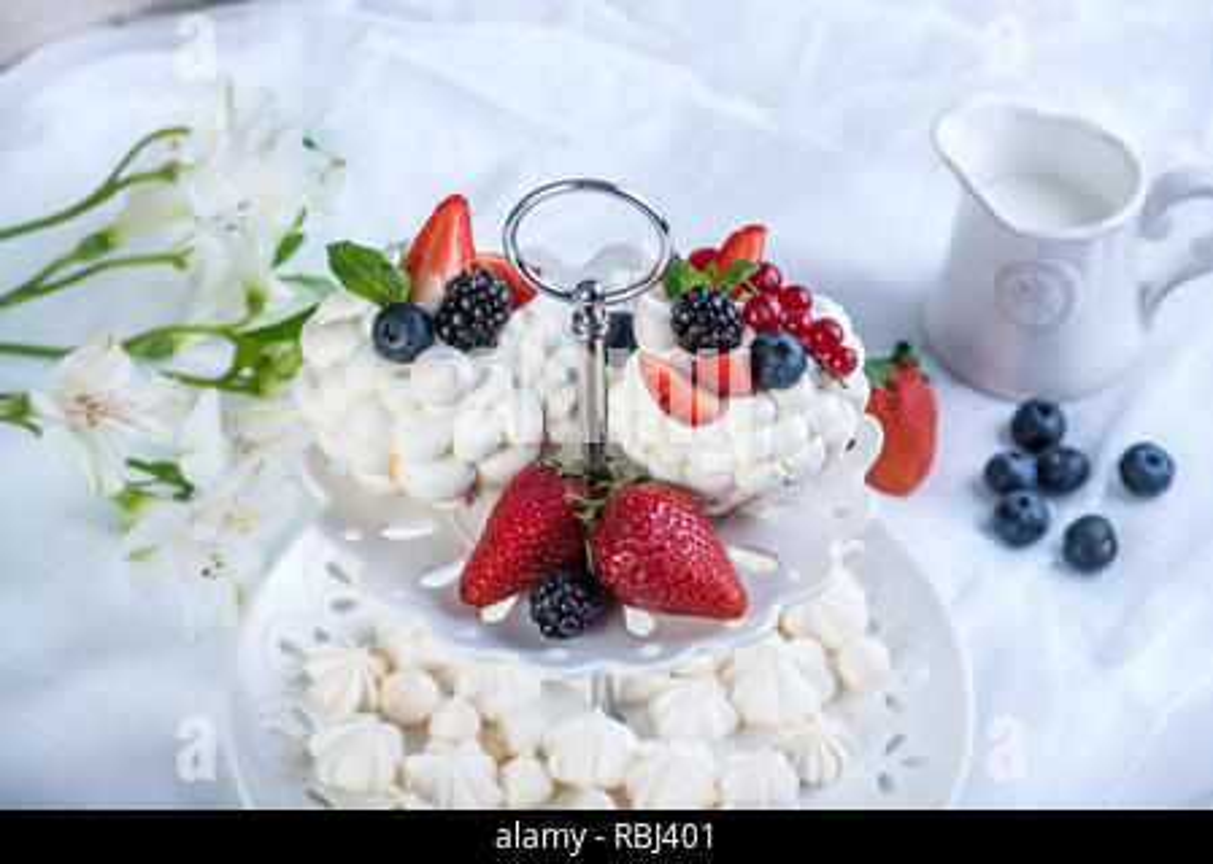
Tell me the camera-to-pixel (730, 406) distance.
658mm.

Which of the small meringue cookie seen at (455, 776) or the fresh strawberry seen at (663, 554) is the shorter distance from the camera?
The fresh strawberry.

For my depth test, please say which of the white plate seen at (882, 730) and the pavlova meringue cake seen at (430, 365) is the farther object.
The white plate.

